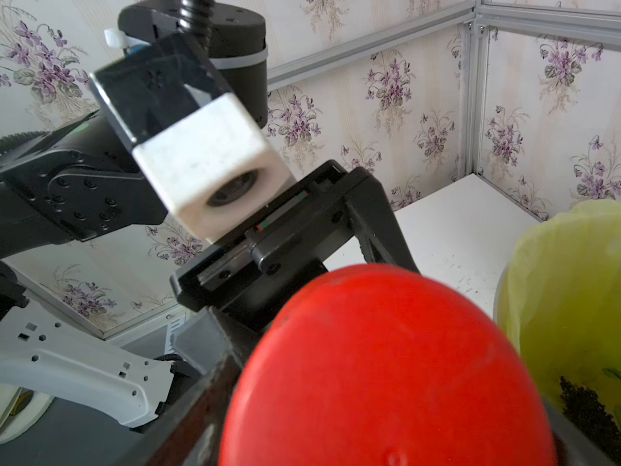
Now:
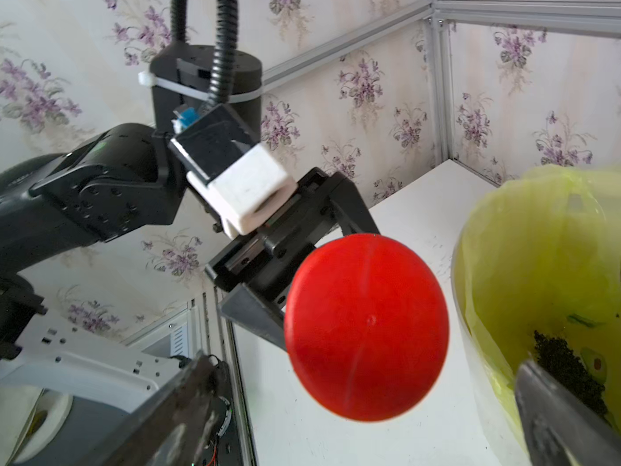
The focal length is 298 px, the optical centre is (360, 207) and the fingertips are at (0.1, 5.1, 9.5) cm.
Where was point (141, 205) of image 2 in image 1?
[123, 201]
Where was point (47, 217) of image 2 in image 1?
[11, 208]
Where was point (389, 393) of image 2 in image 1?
out of view
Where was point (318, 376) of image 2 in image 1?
out of view
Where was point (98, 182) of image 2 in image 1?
[70, 172]
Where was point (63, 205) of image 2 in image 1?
[31, 195]
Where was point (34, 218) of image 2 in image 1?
out of view
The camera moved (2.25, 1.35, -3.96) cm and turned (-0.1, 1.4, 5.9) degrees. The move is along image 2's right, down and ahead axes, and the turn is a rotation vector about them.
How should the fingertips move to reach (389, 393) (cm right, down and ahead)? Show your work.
Match in image 1: out of view, so can't triangulate
Depth by eye ≈ 10.7 cm
Right of the camera ≈ 1.1 cm
Down from the camera ≈ 6.2 cm
Offset = (right, down, depth) - fingertips = (1.1, 6.2, 10.7) - (0.1, 5.1, 9.5) = (1.0, 1.1, 1.2) cm
Between the fingers? maybe
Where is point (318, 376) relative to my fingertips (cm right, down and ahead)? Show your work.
Match in image 1: out of view, so can't triangulate
Depth by eye ≈ 10.7 cm
Right of the camera ≈ -1.5 cm
Down from the camera ≈ 5.6 cm
Offset = (right, down, depth) - fingertips = (-1.5, 5.6, 10.7) - (0.1, 5.1, 9.5) = (-1.6, 0.5, 1.2) cm
Between the fingers? maybe
